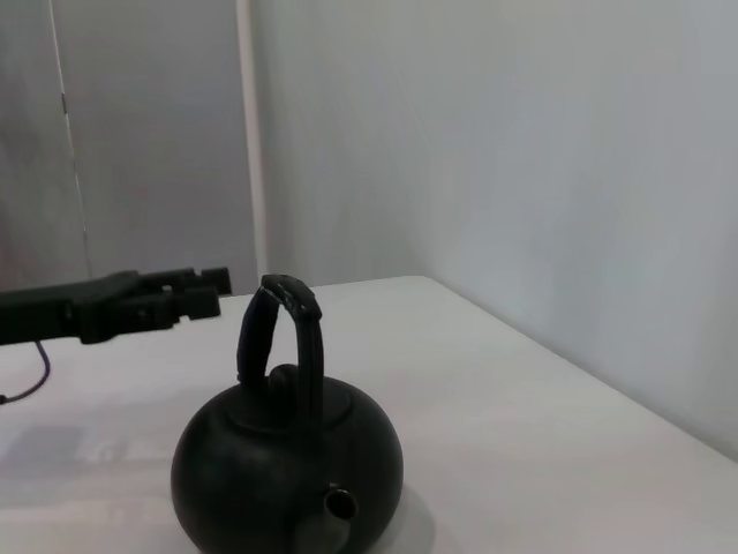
Does the spot at pixel (514, 473) appear closer to the camera than the teapot located at (288, 462) in this picture? Yes or no?
No.
What's the distance from my viewpoint to the handle located at (310, 352)?
Roughly 344 millimetres.
Is the separation between the spot at pixel (533, 481) and the camera under 900 millimetres? Yes or no?
Yes.
Find the real distance, not the image one, between the teapot located at (288, 462) and the spot at pixel (514, 473).
Roughly 182 millimetres.
If you stretched a string from the handle located at (310, 352) straight to the spot at pixel (102, 129), how long would it be?
Roughly 1055 millimetres.
For my depth test, please say which of the spot at pixel (102, 129) and the spot at pixel (88, 405) is the farther object.
The spot at pixel (102, 129).
Tell me how far it is between the spot at pixel (596, 171) and the spot at pixel (243, 519).
Roughly 380 millimetres.
Determine whether the spot at pixel (29, 100) is positioned farther from the camera than the spot at pixel (243, 519). Yes or no?
Yes.
